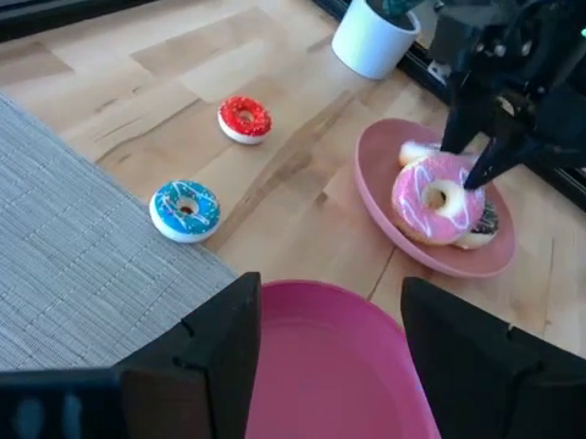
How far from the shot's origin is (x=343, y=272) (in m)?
0.341

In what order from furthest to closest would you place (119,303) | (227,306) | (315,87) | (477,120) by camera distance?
(315,87) → (477,120) → (119,303) → (227,306)

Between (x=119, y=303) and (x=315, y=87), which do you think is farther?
(x=315, y=87)

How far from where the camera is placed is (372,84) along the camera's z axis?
1.803 feet

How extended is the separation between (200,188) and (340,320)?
0.469ft

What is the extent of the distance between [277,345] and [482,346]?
21.1cm

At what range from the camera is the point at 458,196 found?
1.148 ft

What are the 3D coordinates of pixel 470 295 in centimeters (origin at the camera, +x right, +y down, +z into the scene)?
(17.2, 7.4, 37.8)

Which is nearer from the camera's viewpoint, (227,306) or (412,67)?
(227,306)

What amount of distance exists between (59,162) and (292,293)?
0.193m

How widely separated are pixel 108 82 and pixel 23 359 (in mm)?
243

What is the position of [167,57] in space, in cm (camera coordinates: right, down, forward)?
(-12.7, -16.4, 40.5)

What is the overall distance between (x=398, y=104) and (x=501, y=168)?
259mm

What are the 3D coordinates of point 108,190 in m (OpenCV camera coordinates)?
(-0.135, -0.021, 0.291)

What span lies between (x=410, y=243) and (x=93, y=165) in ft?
0.905

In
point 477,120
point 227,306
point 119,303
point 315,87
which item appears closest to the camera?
point 227,306

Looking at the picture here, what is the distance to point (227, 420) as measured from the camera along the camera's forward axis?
0.072 meters

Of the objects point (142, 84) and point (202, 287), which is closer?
point (202, 287)

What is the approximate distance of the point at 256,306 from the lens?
0.306ft

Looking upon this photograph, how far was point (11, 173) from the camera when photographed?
0.268 m

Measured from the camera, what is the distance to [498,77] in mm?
290

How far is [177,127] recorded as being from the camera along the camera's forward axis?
0.357 meters

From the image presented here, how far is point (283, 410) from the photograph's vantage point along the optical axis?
243mm
